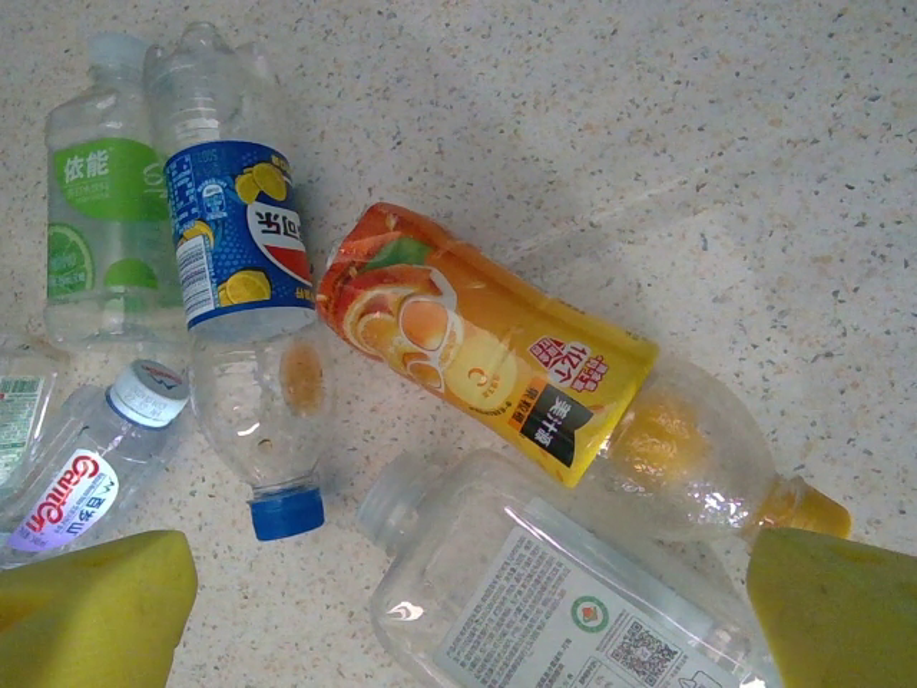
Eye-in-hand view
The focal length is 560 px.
Question: In a copy of this image mirrored left-to-right, is the blue-labelled bottle seen at (x=245, y=258) to the left or right of the orange-and-yellow bottle seen at (x=486, y=359)?
Answer: right

Question: If this photo were printed on clear film and viewed from the front, would the blue-labelled bottle seen at (x=245, y=258) be on the right or left of the small pink-lettered bottle seen at (x=86, y=480)?
Answer: right

Question: Working up from the photo's lower edge, would the blue-labelled bottle seen at (x=245, y=258) be met sooner than the small pink-lettered bottle seen at (x=86, y=480)?
Answer: no

Question: If the small pink-lettered bottle seen at (x=86, y=480) got shoved toward the orange-and-yellow bottle seen at (x=486, y=359), would it move to the right from the camera's view?
Answer: yes

Question: If the left side of the image is trimmed away right up to the gripper, is the green-labelled bottle seen at (x=99, y=217) removed?
Answer: yes

Question: To crop the small pink-lettered bottle seen at (x=86, y=480) out of the photo while keeping the green-labelled bottle seen at (x=99, y=217), which edge should you trim from: top or bottom?
Answer: bottom

